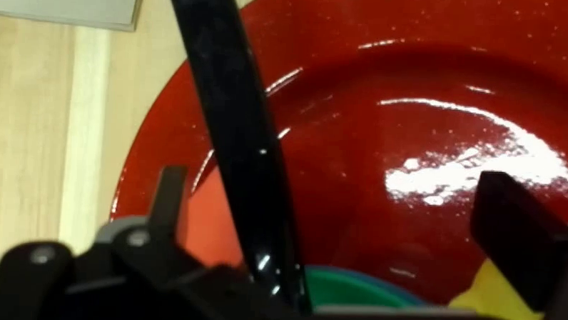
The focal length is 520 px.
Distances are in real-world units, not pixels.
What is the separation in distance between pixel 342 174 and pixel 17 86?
214 mm

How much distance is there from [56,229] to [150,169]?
0.297 feet

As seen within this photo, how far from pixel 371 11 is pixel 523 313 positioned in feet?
0.371

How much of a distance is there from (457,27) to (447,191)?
0.193ft

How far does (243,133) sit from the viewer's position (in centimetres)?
13.2

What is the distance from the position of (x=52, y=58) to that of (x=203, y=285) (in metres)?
0.251

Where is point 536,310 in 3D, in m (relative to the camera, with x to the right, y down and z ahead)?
(0.062, 0.037, 0.138)

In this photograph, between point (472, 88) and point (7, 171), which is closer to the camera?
point (472, 88)

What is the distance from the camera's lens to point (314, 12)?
0.205 metres

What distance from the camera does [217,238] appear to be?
0.190 meters

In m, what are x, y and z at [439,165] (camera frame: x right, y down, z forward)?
(0.057, 0.002, 0.199)

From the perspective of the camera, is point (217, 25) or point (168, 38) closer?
point (217, 25)

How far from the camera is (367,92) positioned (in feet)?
0.684

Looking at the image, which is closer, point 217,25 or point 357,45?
point 217,25

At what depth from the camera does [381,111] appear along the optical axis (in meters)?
0.207

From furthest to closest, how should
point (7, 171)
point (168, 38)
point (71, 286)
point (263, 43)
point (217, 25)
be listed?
point (7, 171)
point (168, 38)
point (263, 43)
point (217, 25)
point (71, 286)

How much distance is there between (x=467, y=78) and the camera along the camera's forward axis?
0.636ft

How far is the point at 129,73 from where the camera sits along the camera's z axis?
0.879ft

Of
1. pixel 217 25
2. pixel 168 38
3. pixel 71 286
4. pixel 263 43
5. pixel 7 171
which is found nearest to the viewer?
pixel 71 286

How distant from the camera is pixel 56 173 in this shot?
11.22 inches

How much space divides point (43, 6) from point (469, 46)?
0.242m

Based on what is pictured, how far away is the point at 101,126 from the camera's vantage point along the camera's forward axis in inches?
10.77

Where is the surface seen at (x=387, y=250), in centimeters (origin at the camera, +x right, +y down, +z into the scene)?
(3.9, 3.4, 20.7)
